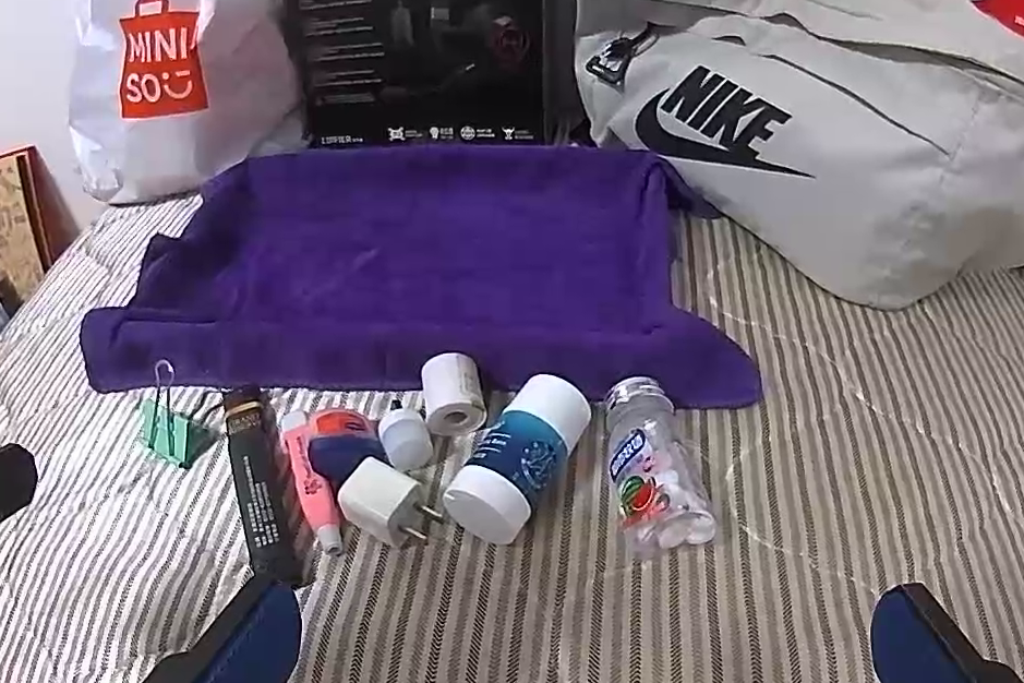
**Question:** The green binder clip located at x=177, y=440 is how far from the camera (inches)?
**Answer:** 12.3 in.

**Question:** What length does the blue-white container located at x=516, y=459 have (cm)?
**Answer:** 8.1 cm.

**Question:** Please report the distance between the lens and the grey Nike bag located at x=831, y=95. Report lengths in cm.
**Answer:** 34.9 cm.

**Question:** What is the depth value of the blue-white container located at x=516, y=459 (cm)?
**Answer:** 28.0 cm.

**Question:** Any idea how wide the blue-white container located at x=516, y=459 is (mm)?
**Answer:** 36 mm.

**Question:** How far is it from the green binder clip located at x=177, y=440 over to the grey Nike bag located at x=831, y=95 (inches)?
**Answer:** 16.4 in.

